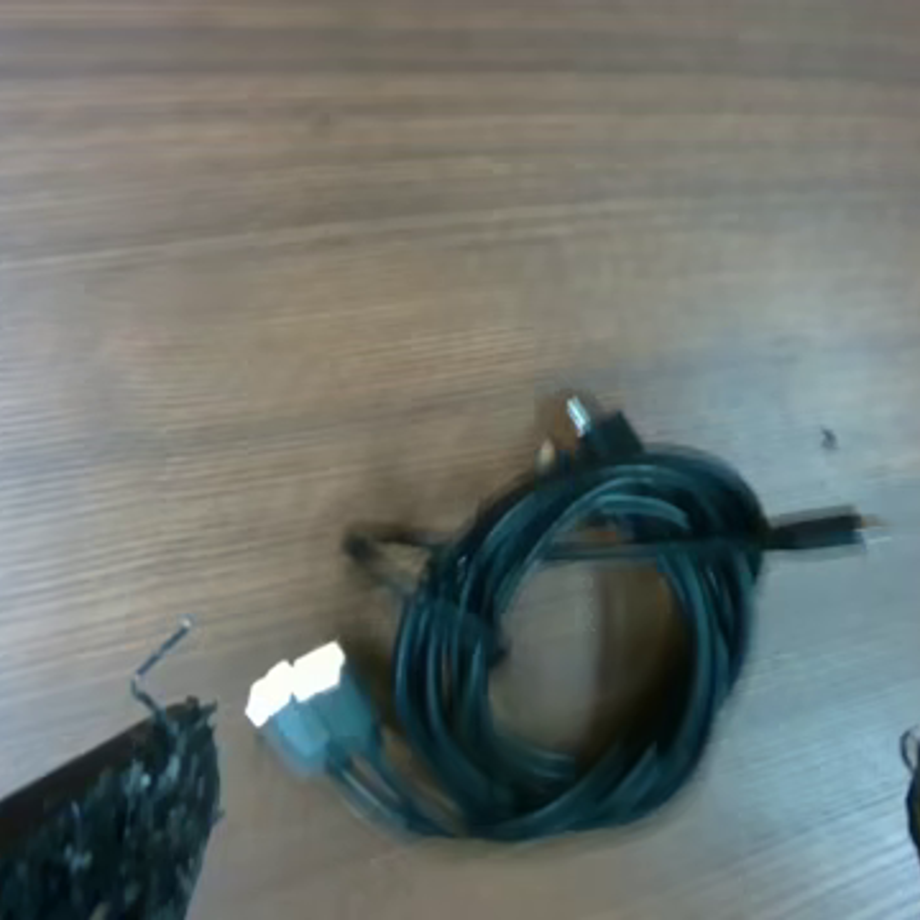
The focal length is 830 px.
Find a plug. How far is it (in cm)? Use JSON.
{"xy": [310, 714], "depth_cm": 22.8}
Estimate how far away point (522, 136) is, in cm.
26.0
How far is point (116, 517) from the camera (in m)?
0.219
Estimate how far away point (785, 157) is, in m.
0.300
